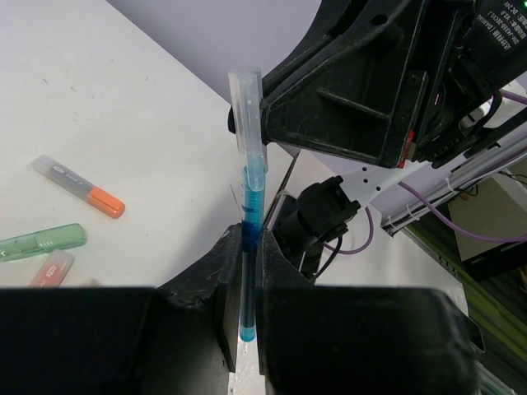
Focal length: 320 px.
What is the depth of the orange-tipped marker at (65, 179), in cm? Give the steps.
True size ≈ 12.3 cm
Edge pixels: (34, 160), (122, 213)
Size in pixels = sqrt((122 - 34)^2 + (213 - 160)^2) = 103 px
Depth = focal length * true size / size in pixels = 320 * 12.3 / 103 = 38.2 cm
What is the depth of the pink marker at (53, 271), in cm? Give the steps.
True size ≈ 2.5 cm
Edge pixels: (42, 265), (64, 278)
Size in pixels = sqrt((64 - 42)^2 + (278 - 265)^2) = 26 px
Depth = focal length * true size / size in pixels = 320 * 2.5 / 26 = 30.8 cm
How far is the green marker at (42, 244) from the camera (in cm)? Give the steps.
True size ≈ 2.5 cm
Edge pixels: (39, 231), (44, 253)
Size in pixels = sqrt((44 - 39)^2 + (253 - 231)^2) = 23 px
Depth = focal length * true size / size in pixels = 320 * 2.5 / 23 = 34.8 cm
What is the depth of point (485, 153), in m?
0.649
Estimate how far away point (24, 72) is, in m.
0.461
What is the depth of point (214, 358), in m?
0.060
